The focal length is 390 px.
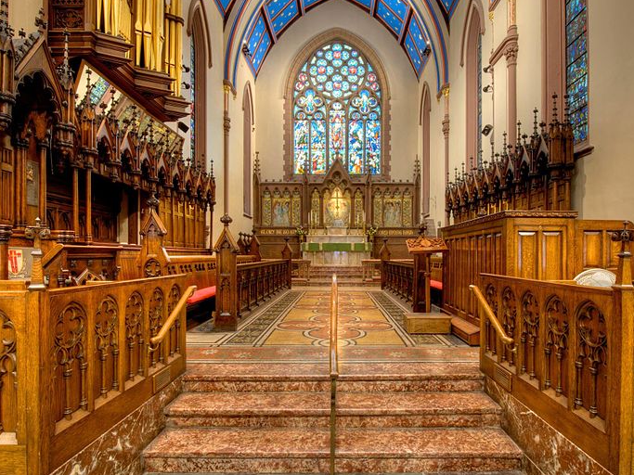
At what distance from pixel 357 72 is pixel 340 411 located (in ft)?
65.1

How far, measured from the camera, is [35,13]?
18.8 feet

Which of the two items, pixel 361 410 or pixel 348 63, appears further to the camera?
pixel 348 63

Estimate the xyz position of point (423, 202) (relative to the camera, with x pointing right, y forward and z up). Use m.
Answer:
(4.83, 17.58, 1.57)

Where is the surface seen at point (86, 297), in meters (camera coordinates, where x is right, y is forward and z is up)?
(-1.35, 2.38, -0.35)

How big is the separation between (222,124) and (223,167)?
153 centimetres

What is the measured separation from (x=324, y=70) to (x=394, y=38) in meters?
3.82

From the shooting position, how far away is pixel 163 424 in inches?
126

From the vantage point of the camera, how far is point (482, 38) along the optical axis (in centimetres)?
1075

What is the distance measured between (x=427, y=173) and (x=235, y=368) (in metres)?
15.6

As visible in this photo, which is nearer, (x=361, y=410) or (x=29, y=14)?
(x=361, y=410)

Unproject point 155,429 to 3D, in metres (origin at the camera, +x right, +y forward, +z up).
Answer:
(-1.24, 3.08, -1.47)

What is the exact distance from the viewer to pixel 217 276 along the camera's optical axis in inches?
222

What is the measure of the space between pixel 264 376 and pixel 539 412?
2.16m

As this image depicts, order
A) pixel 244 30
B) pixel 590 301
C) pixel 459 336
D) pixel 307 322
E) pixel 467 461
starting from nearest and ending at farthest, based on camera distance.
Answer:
pixel 590 301
pixel 467 461
pixel 459 336
pixel 307 322
pixel 244 30

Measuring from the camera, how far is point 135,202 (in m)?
8.51

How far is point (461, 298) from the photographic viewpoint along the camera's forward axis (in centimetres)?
531

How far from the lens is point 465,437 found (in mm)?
2964

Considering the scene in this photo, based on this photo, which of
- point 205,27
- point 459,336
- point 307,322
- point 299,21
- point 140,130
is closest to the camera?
point 459,336

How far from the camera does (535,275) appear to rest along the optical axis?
3.83 m

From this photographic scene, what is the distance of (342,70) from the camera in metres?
20.3

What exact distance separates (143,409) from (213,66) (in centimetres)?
1245

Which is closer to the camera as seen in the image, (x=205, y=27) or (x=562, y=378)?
(x=562, y=378)
